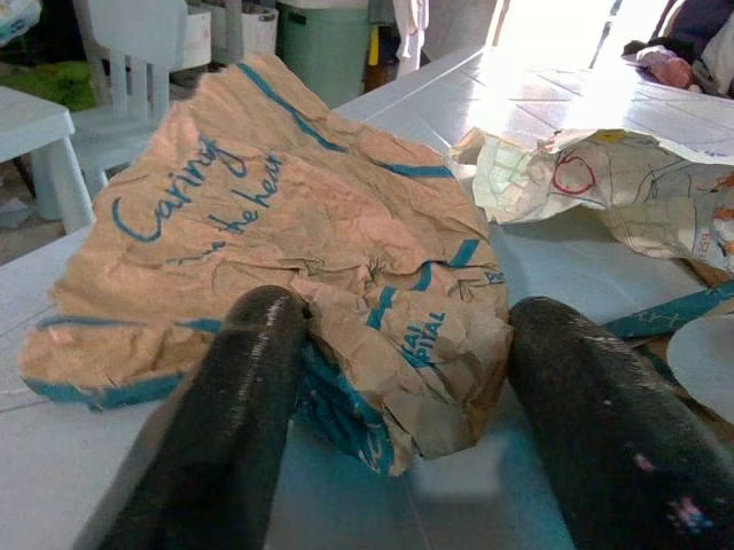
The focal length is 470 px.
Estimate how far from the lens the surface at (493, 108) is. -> 397 millimeters.
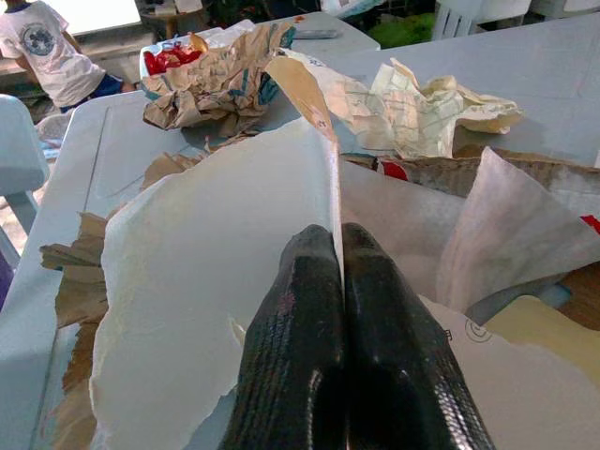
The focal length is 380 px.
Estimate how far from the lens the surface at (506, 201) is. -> 159 millimeters.
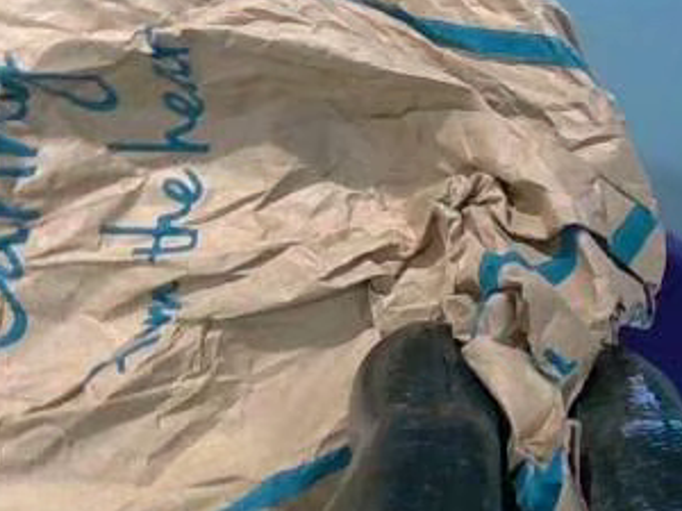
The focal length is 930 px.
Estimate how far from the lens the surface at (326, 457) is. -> 112 millimeters.
